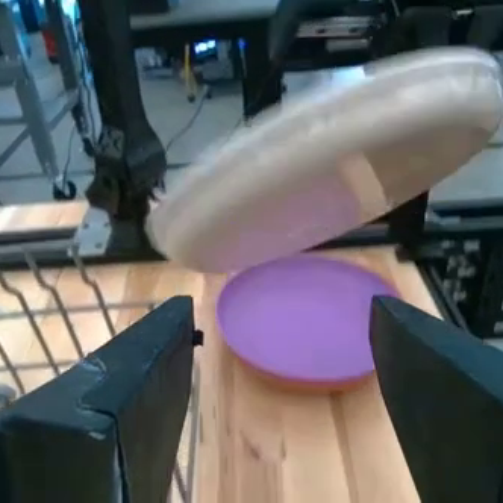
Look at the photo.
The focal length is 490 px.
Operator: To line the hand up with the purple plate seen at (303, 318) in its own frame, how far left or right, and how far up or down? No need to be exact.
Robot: Move 5 cm right and 21 cm down.
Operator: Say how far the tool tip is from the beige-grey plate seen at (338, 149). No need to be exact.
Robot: Roughly 9 cm.
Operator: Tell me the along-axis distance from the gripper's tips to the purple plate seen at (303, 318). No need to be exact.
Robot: 37 cm or so.
